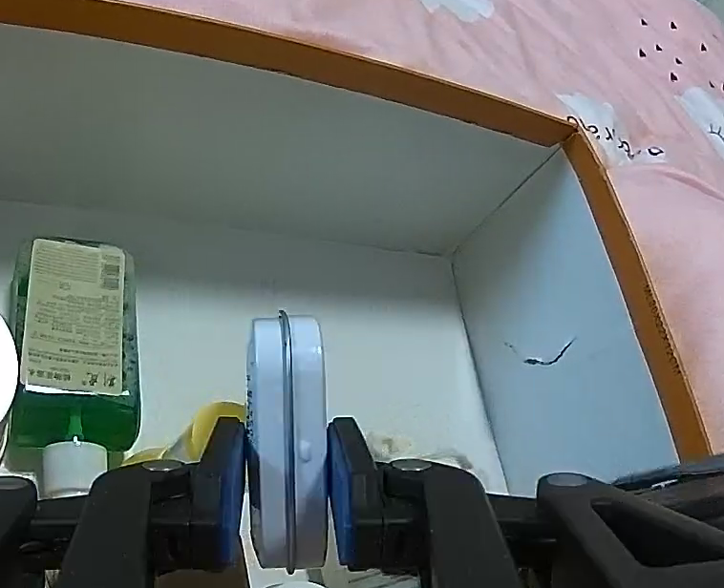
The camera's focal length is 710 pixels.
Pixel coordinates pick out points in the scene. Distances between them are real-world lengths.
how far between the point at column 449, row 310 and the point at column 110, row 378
approx 19.6 centimeters
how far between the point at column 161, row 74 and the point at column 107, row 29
approx 2.9 centimeters
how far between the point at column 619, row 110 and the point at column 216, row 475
approx 72.9 centimeters
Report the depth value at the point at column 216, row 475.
Somewhere near 11.1 centimeters.
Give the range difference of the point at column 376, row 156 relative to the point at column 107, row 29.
Something like 9.2 centimeters.
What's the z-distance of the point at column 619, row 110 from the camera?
The camera is 73.1 centimeters from the point at column 619, row 110.
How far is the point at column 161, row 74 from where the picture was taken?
It's 24.0 centimeters away.
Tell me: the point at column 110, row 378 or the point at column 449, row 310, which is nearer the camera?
Closer: the point at column 110, row 378
